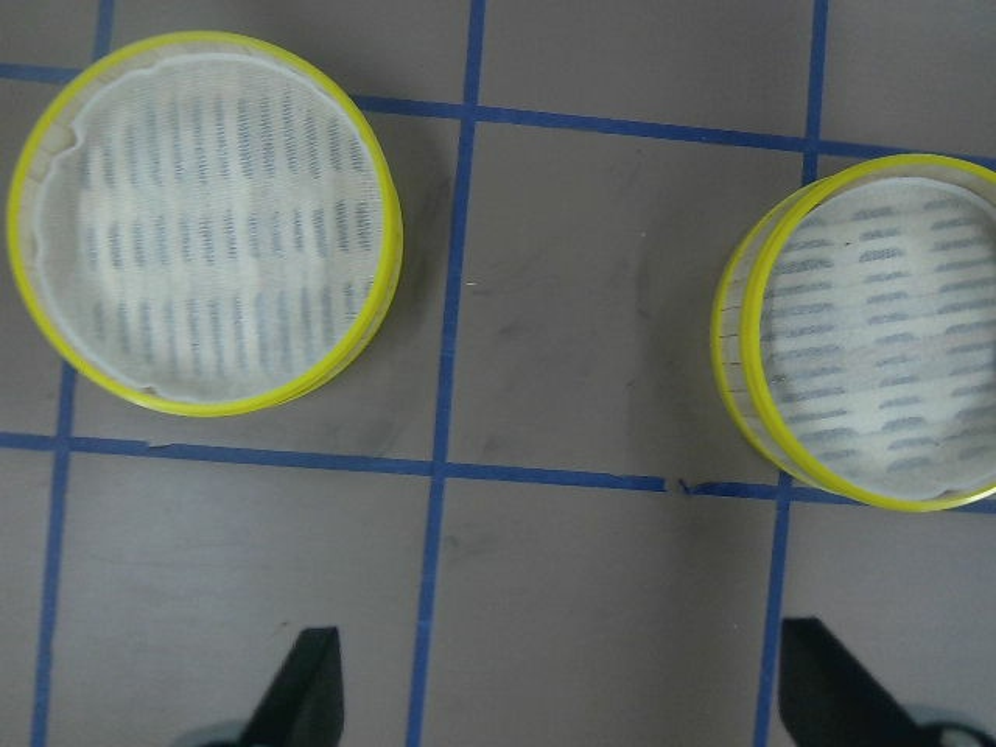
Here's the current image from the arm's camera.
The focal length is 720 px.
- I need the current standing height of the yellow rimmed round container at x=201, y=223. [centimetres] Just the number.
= 6.0
